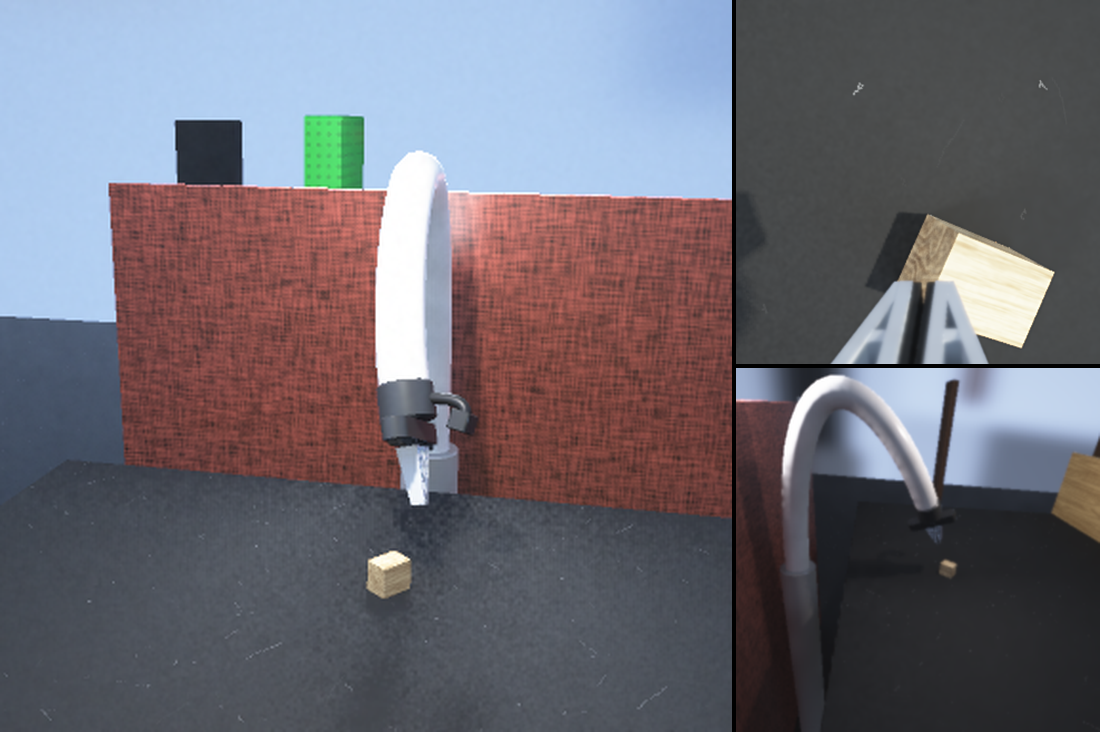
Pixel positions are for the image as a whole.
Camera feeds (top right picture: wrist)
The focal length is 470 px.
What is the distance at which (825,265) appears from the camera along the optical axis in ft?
0.58

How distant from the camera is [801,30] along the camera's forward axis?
16.6cm

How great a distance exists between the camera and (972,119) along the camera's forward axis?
18.5 centimetres

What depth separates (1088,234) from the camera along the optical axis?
205 mm

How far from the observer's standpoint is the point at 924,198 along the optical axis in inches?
7.23

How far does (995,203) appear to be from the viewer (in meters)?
0.19

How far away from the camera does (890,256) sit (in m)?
0.18

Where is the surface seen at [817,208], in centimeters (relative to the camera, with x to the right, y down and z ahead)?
(-3.5, 1.0, 17.4)

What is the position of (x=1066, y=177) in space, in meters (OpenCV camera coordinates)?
(0.064, -0.002, 0.199)

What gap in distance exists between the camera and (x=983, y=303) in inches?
6.11
